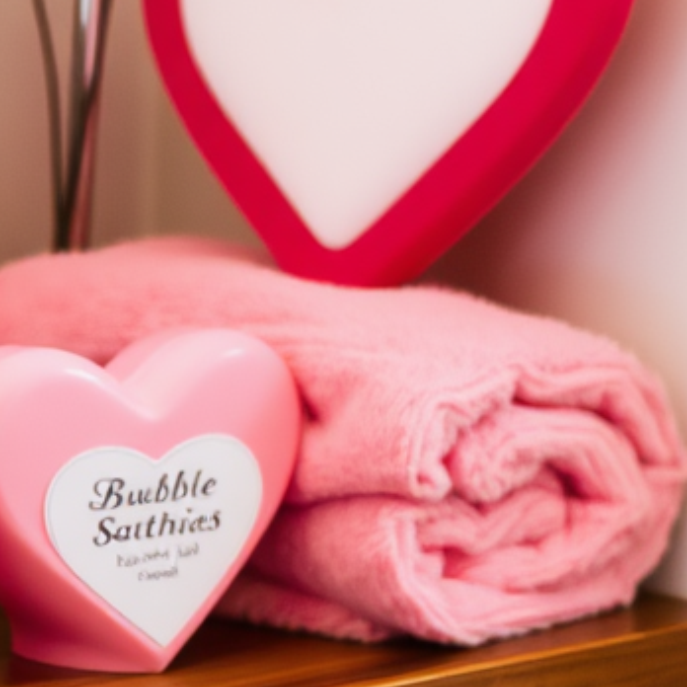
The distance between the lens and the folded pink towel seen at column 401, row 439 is 1005 millimetres.
